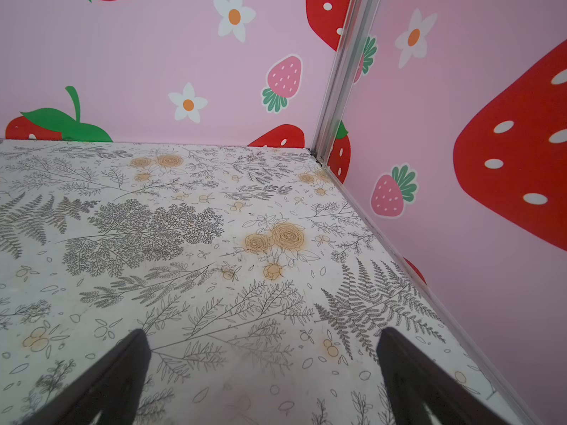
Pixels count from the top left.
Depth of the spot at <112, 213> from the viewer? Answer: 25.7 centimeters
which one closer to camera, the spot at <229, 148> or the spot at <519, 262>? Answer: The spot at <519, 262>
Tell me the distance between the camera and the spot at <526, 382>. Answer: 24.5 centimeters
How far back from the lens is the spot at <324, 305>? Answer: 23.1 centimeters
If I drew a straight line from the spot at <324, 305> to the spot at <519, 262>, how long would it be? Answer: 18.7 centimeters
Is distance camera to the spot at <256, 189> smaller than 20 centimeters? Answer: Nope
